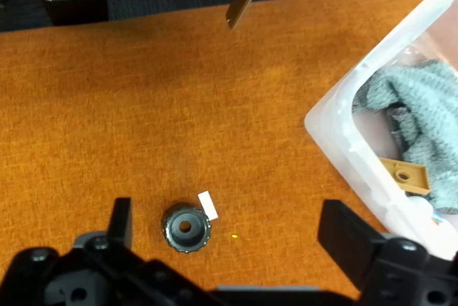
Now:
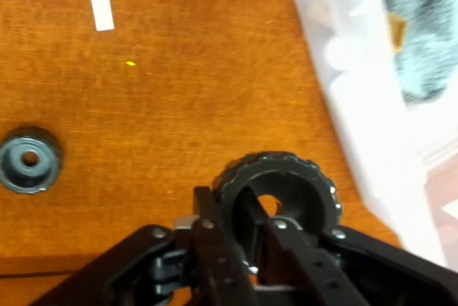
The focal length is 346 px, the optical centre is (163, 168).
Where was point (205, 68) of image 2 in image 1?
[286, 226]
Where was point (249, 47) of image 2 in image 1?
[314, 204]
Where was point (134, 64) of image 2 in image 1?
[236, 236]
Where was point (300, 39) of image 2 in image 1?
[350, 190]
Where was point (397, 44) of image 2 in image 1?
[425, 185]
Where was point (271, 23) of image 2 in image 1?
[324, 184]
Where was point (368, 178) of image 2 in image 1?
hidden
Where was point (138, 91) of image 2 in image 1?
[243, 254]
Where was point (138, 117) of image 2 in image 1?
[247, 271]
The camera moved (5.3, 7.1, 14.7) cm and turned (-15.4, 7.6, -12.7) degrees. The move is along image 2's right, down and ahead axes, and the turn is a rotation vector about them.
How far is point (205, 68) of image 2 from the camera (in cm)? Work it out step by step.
In image 1: (286, 226)
Lens distortion: small
Corrected for the turn = (286, 226) rotated by (15.4, -7.6, 12.7) degrees = (230, 152)
Disparity in y = 152 − 68 = 84 px
Pixels from centre = 152 − 168 = -16 px
Depth = (focal length × move down − pixels from centre × move ahead) ÷ disparity = (346 × 7.1 − (-16) × 14.7) ÷ 84 = (2456.6 − (-235.2)) ÷ 84 = 2691.8 ÷ 84 = 32.0 cm
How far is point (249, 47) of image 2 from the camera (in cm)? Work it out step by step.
In image 1: (314, 204)
Lens distortion: small
Corrected for the turn = (314, 204) rotated by (15.4, -7.6, 12.7) degrees = (261, 138)
Disparity in y = 138 − 47 = 91 px
Pixels from centre = 138 − 168 = -30 px
Depth = (focal length × move down − pixels from centre × move ahead) ÷ disparity = (346 × 7.1 − (-30) × 14.7) ÷ 91 = (2456.6 − (-441)) ÷ 91 = 2897.6 ÷ 91 = 31.8 cm
